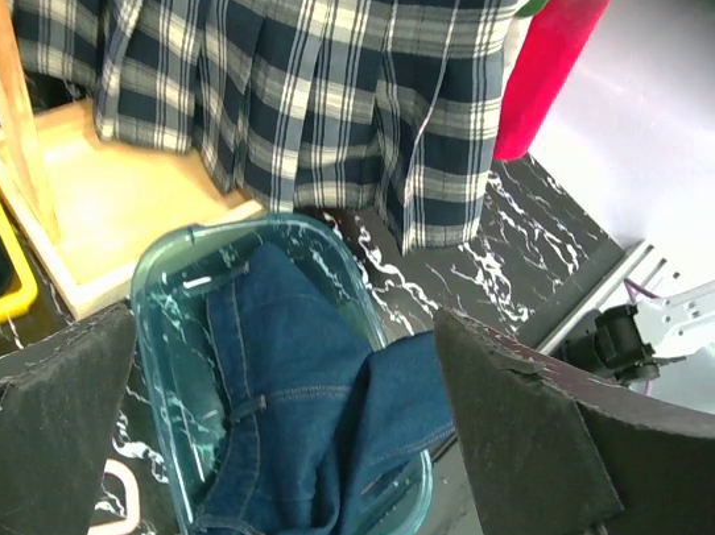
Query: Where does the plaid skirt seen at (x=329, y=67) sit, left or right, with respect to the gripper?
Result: Right
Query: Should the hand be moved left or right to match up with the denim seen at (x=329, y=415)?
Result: Right
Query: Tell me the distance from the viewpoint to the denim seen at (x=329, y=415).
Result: Approximately 46.7 centimetres
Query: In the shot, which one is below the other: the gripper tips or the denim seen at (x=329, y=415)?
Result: The denim seen at (x=329, y=415)
